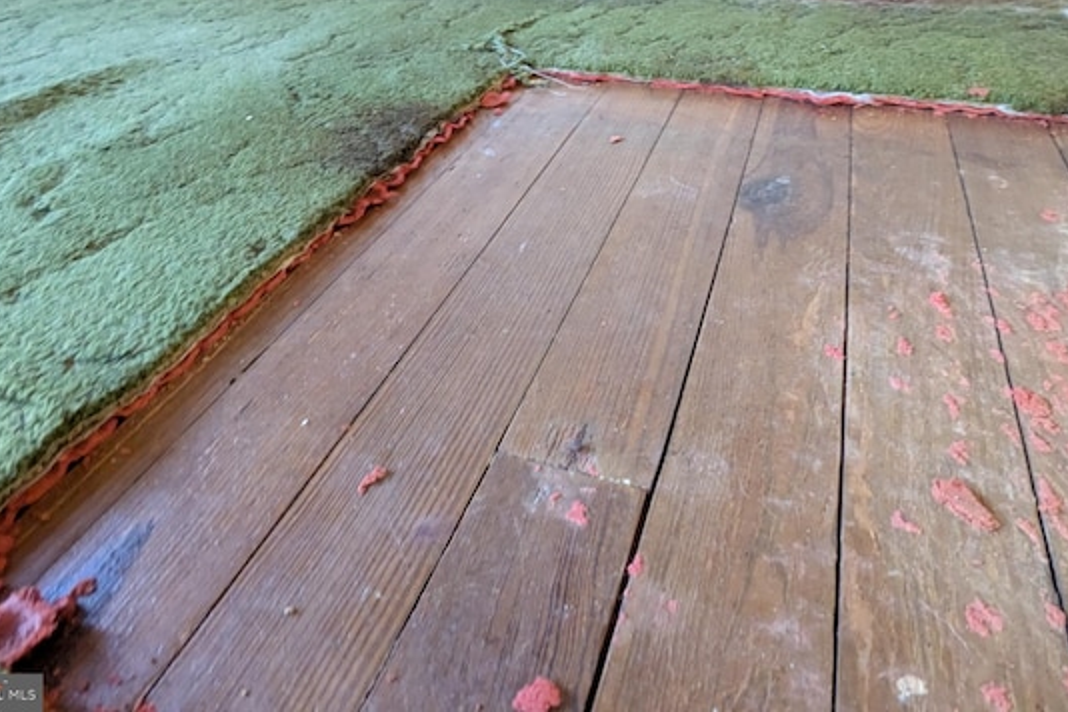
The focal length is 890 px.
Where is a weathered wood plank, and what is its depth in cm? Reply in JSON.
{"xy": [639, 307], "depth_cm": 101.4}
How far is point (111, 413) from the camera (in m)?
0.867
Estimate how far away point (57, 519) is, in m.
0.786
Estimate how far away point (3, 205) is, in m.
1.201
